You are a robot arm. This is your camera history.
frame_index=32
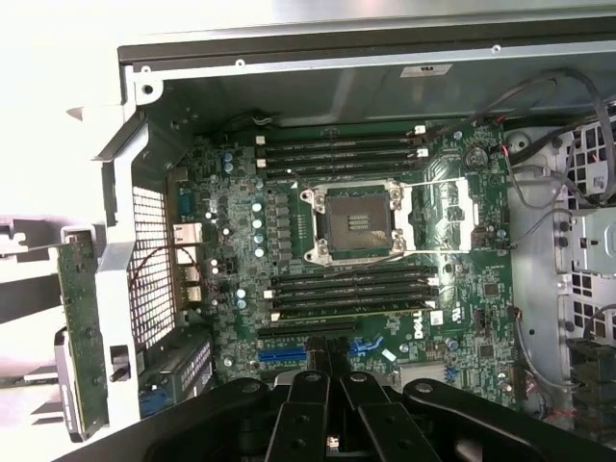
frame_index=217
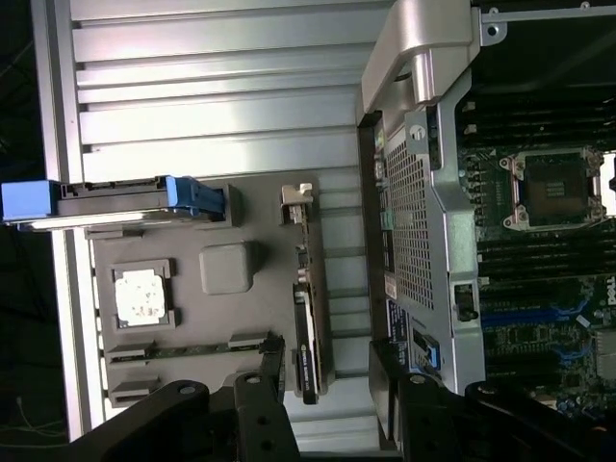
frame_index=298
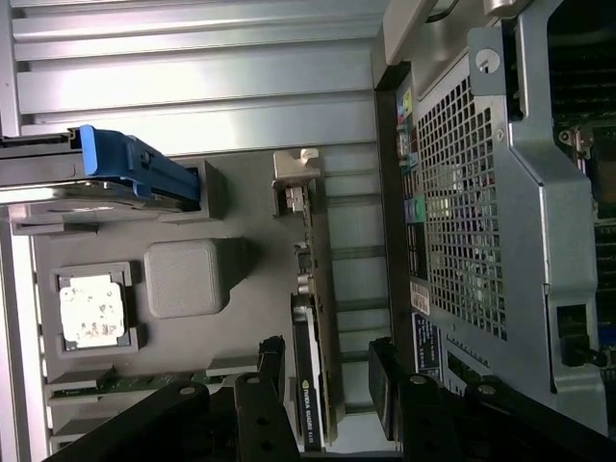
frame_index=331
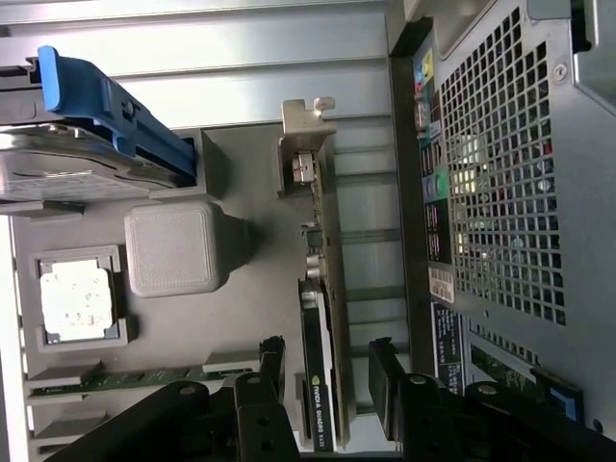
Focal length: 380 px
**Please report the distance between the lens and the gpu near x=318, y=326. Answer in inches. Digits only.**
7.1

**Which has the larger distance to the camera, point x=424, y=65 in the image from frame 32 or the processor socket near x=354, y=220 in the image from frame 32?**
processor socket near x=354, y=220 in the image from frame 32

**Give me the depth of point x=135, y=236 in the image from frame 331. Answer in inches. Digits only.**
4.5

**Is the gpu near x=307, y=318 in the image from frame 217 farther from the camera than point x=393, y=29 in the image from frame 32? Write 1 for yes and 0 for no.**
1

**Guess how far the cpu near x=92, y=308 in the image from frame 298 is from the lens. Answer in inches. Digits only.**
10.3

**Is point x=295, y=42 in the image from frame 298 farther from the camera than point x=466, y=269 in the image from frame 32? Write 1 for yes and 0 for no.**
0

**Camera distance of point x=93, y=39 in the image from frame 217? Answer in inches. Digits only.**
14.3

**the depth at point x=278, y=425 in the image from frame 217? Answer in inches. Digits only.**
3.2

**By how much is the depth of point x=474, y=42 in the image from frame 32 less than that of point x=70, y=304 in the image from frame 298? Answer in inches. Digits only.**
2.3

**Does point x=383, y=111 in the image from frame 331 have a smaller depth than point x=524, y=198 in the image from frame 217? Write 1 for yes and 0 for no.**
1

